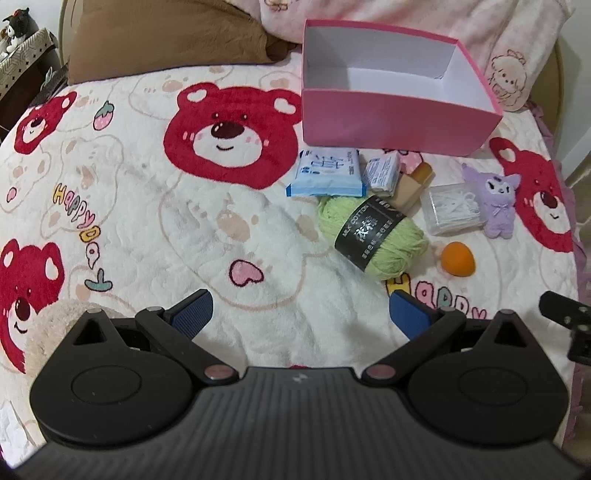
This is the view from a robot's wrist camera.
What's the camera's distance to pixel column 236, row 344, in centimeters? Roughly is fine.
Its depth is about 31 cm.

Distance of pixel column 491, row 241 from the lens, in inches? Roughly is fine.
About 13 in from the camera.

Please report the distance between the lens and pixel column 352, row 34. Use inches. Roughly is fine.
It's 15 in away.

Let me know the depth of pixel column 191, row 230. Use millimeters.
It's roughly 365 mm from the lens.

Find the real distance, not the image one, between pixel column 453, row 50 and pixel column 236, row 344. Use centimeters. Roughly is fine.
59 cm or so.

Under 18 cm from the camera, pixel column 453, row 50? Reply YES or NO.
NO.

